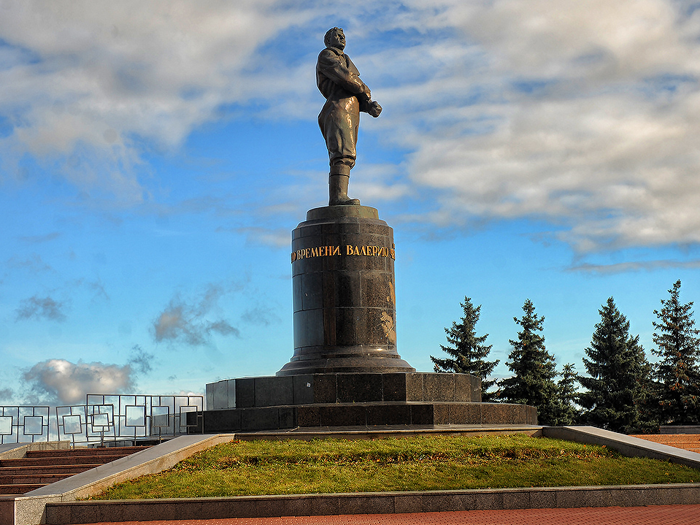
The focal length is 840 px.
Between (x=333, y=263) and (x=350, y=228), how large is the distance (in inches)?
33.6

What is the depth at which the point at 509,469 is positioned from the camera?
13.4 meters

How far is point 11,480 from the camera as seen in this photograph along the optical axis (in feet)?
48.9

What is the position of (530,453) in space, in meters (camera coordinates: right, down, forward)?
(3.11, 3.28, 14.39)

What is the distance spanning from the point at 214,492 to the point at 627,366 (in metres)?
26.4

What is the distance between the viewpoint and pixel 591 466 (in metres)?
13.9

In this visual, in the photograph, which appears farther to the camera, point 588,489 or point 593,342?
point 593,342

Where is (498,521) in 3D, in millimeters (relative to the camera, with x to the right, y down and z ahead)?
(1882, 3274, 10555)

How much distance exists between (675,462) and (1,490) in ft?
38.2

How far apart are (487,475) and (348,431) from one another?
3299 millimetres

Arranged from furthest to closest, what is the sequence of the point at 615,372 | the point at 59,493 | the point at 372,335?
the point at 615,372 > the point at 372,335 > the point at 59,493

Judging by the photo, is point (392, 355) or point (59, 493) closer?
point (59, 493)

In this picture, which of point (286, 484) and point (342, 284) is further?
point (342, 284)

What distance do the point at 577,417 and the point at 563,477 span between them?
2085cm

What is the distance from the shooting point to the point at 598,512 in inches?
456

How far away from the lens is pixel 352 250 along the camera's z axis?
60.4ft

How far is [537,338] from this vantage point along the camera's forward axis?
31.6m

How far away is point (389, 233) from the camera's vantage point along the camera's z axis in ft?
62.4

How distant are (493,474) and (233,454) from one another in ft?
14.0

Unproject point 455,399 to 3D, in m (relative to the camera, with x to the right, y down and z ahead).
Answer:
(2.18, 2.81, 17.26)

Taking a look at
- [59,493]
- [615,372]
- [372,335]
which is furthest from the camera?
[615,372]

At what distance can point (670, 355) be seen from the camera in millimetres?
31544

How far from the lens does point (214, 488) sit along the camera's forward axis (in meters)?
12.2
